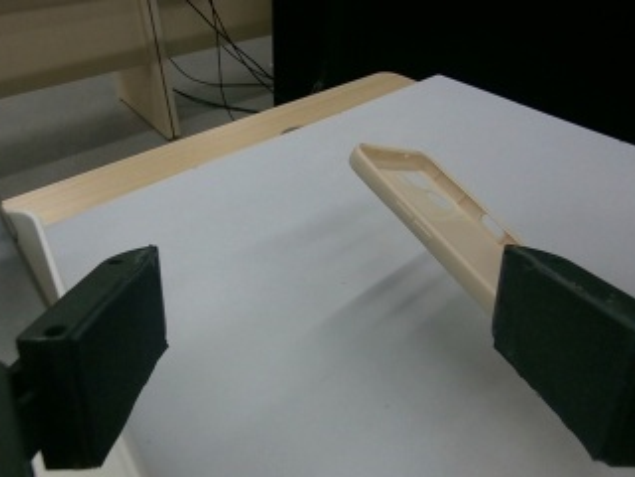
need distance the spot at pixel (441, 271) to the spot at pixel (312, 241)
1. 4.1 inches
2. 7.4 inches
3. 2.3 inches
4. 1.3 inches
1. 4.1 inches

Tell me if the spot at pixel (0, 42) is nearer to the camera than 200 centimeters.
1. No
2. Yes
2. Yes

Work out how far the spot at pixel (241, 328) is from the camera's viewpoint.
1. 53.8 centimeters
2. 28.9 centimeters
2. 28.9 centimeters

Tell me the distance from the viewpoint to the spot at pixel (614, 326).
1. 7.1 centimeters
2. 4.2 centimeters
1. 7.1 centimeters

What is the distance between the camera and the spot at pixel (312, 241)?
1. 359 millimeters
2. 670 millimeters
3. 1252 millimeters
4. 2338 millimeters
1. 359 millimeters

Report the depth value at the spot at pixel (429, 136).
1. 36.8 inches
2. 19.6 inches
2. 19.6 inches

